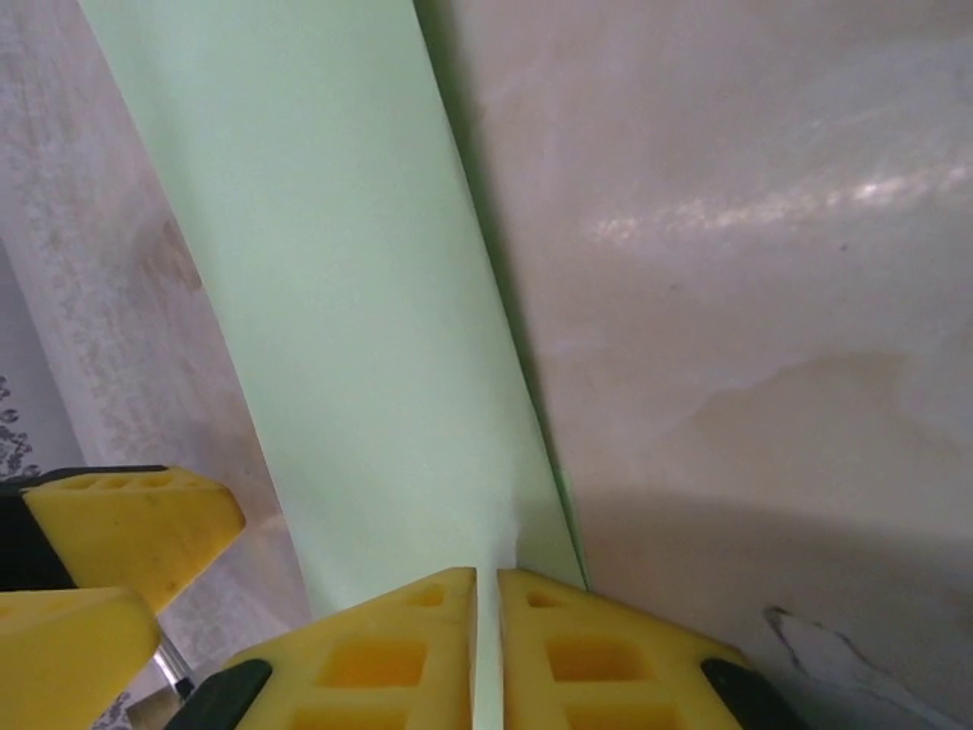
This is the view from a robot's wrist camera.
(1) Operator check: the green paper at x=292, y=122 left or right of TCP?
Solution: left
(2) how far do I still have to push forward to be even with the green paper
Solution: 0.037 m
